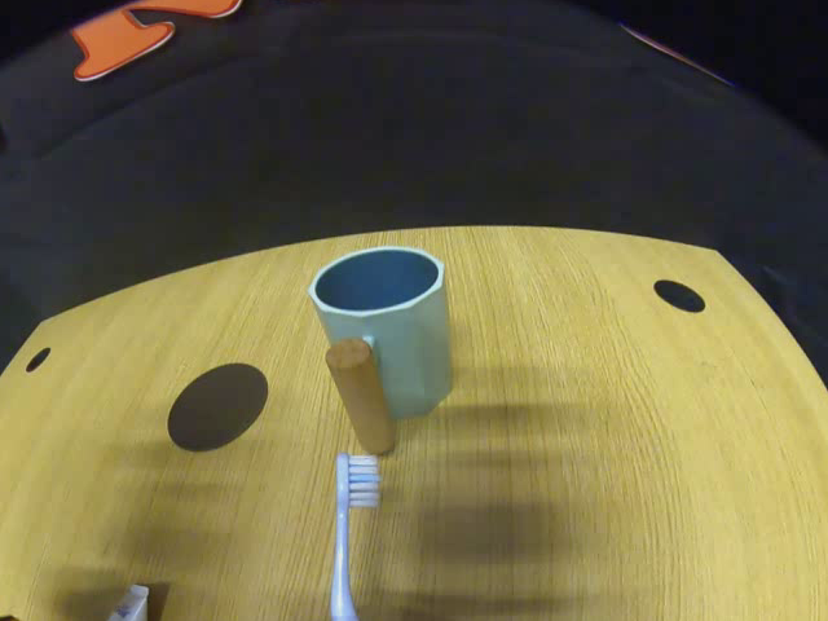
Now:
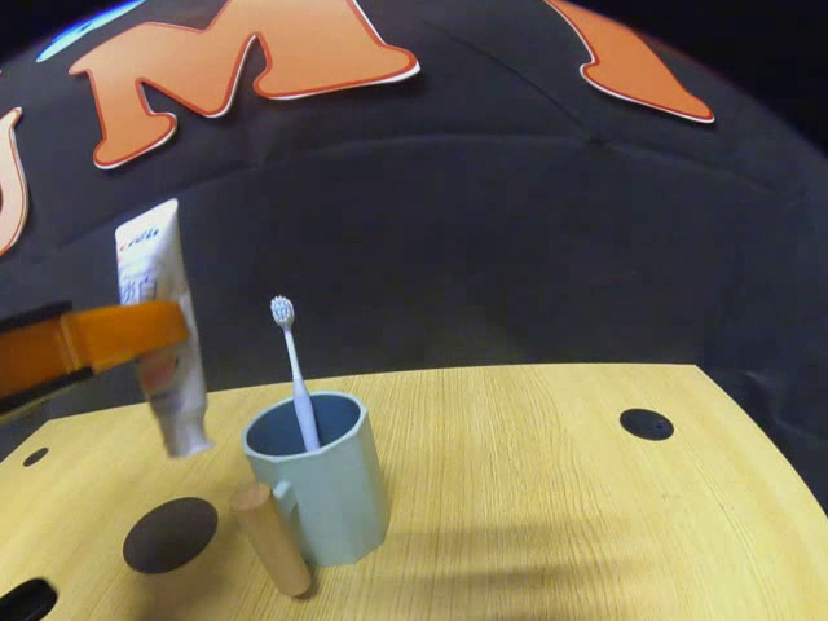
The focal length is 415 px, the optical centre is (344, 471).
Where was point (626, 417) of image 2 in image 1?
[660, 286]
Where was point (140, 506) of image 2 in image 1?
[173, 384]
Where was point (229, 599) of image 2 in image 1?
[302, 462]
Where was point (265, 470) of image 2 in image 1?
[346, 325]
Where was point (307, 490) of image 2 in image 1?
[390, 345]
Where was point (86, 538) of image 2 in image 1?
[121, 427]
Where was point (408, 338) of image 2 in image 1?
[437, 195]
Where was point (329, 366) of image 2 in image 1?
[352, 224]
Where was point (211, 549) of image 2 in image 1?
[267, 415]
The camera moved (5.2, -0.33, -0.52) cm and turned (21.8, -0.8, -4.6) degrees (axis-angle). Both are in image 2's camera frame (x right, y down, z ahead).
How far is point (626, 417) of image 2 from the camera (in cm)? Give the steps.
Same point in image 1: (660, 286)
Lens distortion: too large to triangulate
Depth by eye ≈ 33.3 cm
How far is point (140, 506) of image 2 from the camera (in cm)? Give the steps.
Same point in image 1: (173, 384)
Lens distortion: too large to triangulate
Depth by eye ≈ 37.7 cm
